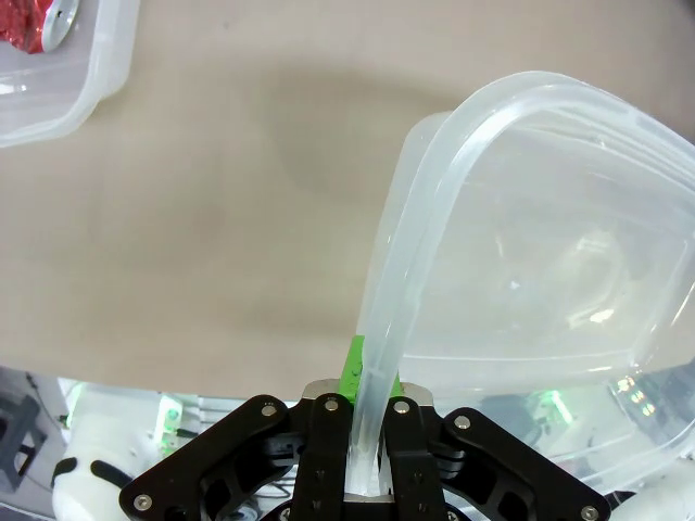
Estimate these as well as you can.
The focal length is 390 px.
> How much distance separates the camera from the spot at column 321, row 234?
12.5 in
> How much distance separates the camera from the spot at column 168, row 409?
20.2 in
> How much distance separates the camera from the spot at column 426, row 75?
10.8 in
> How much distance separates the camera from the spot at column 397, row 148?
11.7 in
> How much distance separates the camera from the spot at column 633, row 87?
11.8 in
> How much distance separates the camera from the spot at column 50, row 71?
8.5 in
